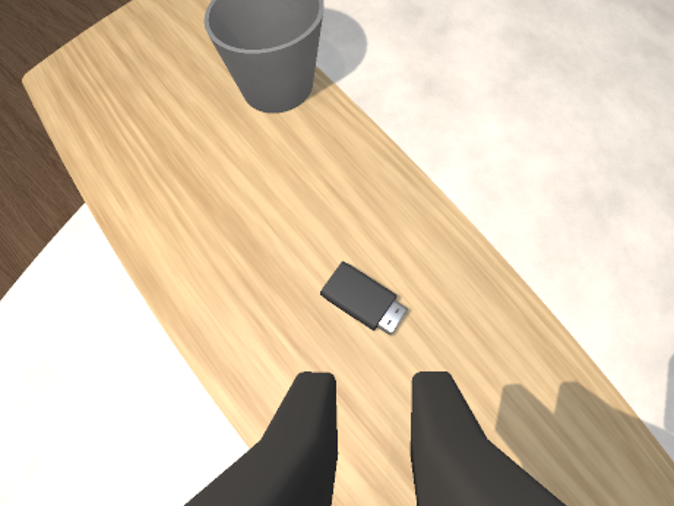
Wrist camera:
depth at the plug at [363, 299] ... 31.7 cm.
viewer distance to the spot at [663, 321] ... 31.7 cm.
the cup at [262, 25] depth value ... 36.3 cm.
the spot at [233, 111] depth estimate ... 38.2 cm.
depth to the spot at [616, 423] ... 29.4 cm.
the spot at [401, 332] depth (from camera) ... 32.1 cm.
